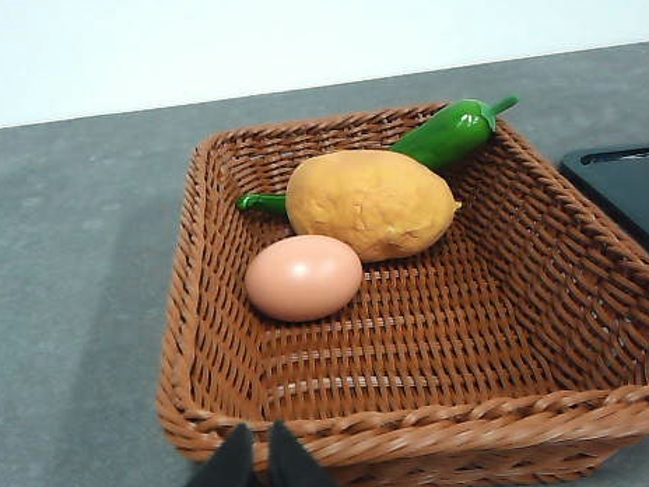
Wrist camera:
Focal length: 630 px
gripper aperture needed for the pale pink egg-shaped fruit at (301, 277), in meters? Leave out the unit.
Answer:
0.058
